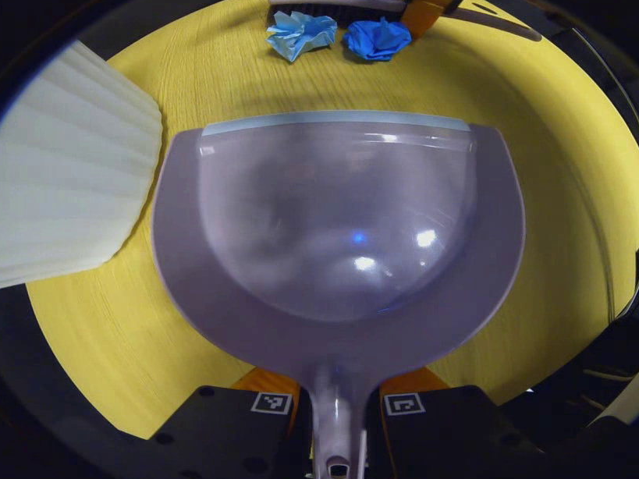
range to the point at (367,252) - 15.5 cm
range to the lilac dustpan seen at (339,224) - 15.7 cm
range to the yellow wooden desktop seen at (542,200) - 17.3 cm
